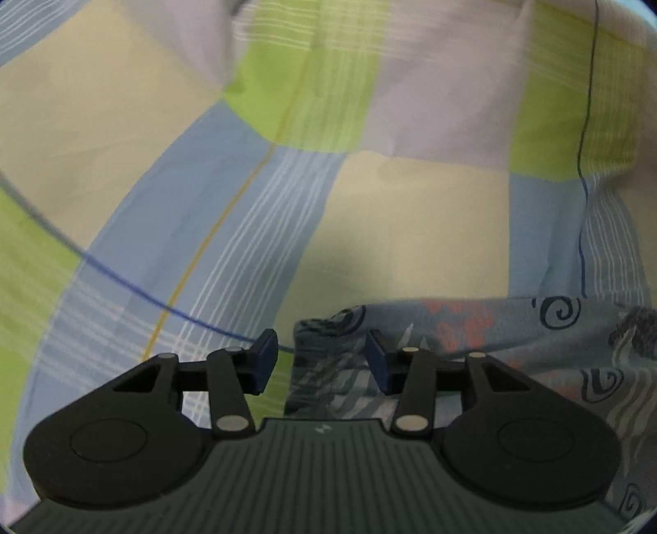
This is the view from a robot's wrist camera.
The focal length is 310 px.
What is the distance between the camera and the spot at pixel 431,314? ~16.3 centimeters.
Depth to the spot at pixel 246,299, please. ~19.3 centimeters.
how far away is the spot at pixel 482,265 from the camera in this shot ~17.4 centimeters.
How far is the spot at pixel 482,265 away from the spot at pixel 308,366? ~12.2 centimeters.
